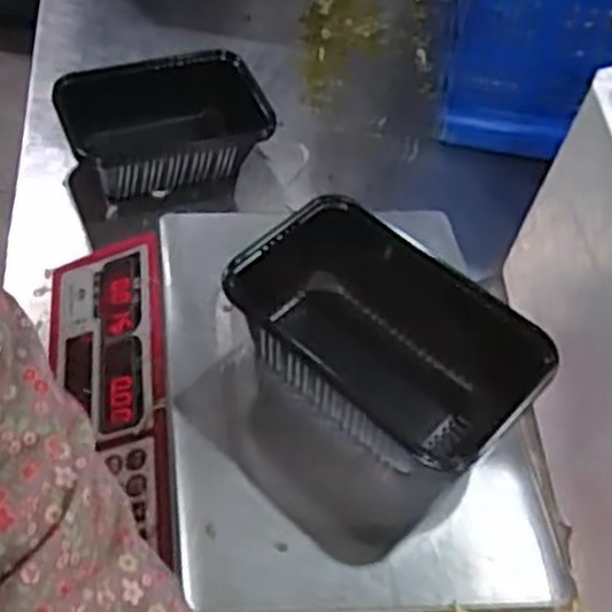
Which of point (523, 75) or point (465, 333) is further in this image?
point (523, 75)

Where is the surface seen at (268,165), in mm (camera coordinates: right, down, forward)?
(-38, -133, 856)

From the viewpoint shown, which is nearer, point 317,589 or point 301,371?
point 317,589

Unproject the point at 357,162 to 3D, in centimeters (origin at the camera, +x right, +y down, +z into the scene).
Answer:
(4.8, -14.4, 91.2)

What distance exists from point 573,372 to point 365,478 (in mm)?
204

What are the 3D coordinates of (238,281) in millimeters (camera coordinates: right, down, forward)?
(-42, -15, 545)

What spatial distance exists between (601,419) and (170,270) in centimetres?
30.6

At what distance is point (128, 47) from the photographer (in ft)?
3.10

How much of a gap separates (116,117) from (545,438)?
1.527 ft

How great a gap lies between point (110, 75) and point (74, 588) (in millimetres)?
549

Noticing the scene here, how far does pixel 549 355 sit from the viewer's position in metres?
0.56

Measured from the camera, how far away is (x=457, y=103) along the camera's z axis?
896 millimetres

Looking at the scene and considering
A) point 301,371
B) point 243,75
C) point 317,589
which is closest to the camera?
point 317,589

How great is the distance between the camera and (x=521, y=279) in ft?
2.57

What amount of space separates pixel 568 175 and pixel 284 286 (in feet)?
0.81

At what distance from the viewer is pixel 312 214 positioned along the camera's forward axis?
611mm

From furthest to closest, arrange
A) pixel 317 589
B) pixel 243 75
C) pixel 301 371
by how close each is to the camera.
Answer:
pixel 243 75, pixel 301 371, pixel 317 589

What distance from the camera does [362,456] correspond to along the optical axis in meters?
0.57

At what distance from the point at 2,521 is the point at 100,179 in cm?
46.3

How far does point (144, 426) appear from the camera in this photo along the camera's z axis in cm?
60.0

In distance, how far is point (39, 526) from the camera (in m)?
0.39

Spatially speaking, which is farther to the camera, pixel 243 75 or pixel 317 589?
pixel 243 75

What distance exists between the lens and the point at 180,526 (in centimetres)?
53.2
